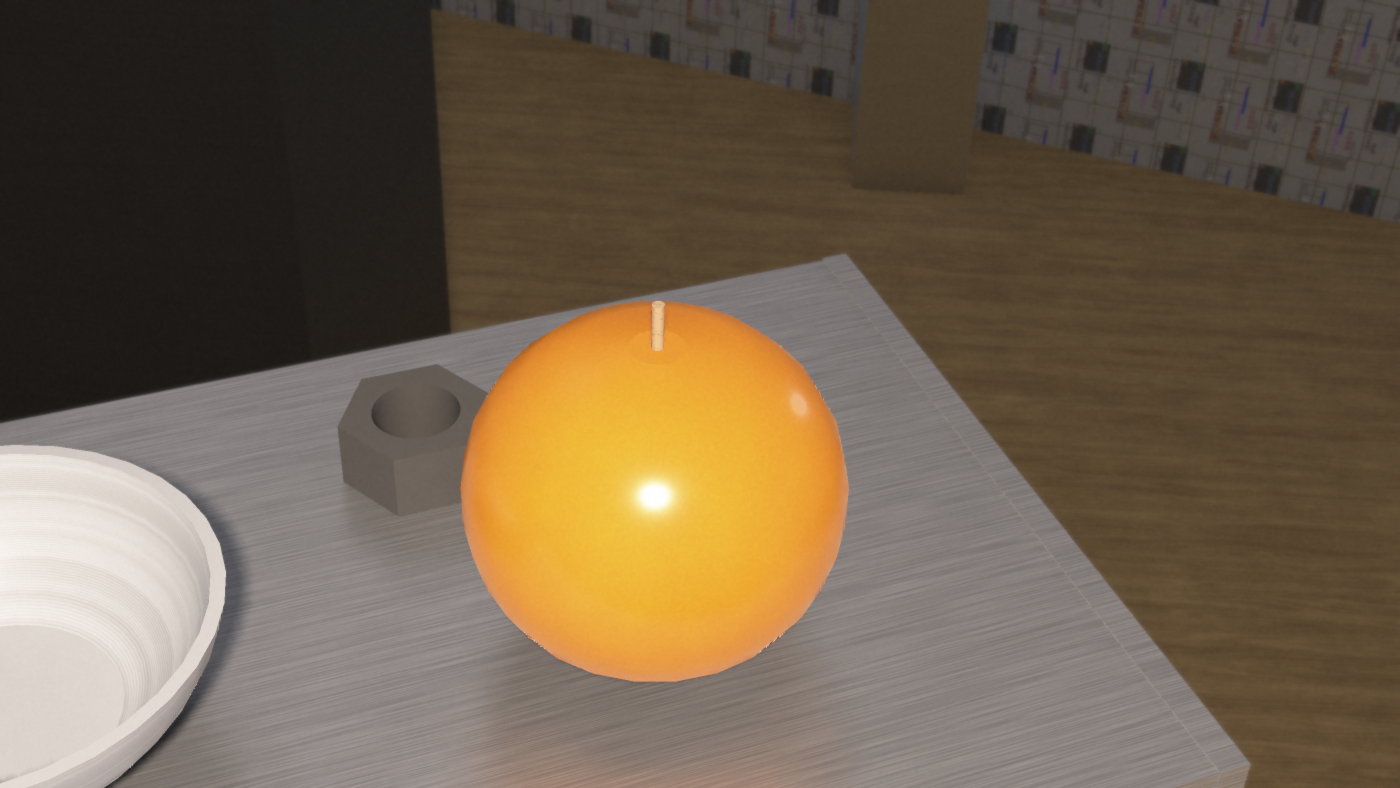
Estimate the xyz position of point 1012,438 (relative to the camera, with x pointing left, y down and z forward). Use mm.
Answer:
(-435, 62, 2684)

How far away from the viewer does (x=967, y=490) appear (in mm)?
459

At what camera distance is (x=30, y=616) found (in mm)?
410

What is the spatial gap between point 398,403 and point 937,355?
2410mm

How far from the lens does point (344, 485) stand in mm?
454

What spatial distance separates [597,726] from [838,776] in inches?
1.99

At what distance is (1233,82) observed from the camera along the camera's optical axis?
3.128 m

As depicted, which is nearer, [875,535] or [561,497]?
[561,497]

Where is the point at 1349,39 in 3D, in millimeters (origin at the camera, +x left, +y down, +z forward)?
(-1015, -554, 3014)

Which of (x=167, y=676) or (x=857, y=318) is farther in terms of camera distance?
(x=857, y=318)

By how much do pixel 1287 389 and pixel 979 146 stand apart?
76.4cm

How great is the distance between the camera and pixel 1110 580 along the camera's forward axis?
8.076 ft

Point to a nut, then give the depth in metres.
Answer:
(409, 415), 0.464 metres

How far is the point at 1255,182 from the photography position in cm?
321.3

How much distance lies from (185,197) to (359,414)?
3.490 ft

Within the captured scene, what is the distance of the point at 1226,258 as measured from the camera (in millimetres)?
3059

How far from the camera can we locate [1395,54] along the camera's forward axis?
9.840ft

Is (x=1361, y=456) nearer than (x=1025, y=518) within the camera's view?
No
